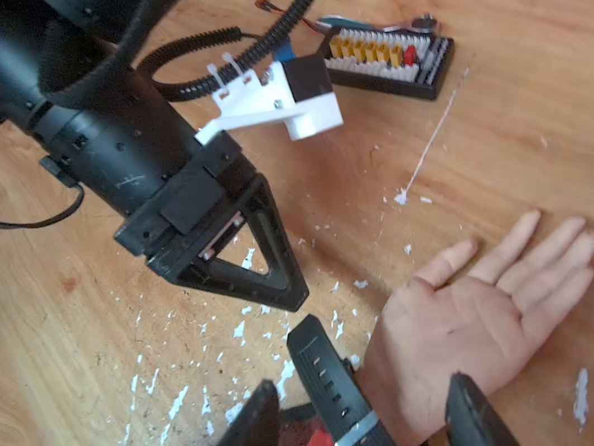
Of point x=155, y=227 and point x=531, y=161, which one is farther from the camera?
Answer: point x=531, y=161
How far away does point x=384, y=383 sit from the point where this was shot? Give it in inches. Leave out the unit.
Answer: 8
Straight-line distance, point x=462, y=116 to point x=155, y=227? Give it in inches. Leave out the unit.
Answer: 11
depth of point x=101, y=301
Give it in inches. Leave out the unit.
Answer: 15
how far is it point x=101, y=301 to point x=531, y=161
Give it in inches. Leave out the unit.
Answer: 15
Tell me the distance from the viewpoint to point x=492, y=146. Give it in inches. Leave out the unit.
Answer: 12
So how far away from us is point x=312, y=206 in this picture? Give it in inches. Leave out the unit.
Answer: 13
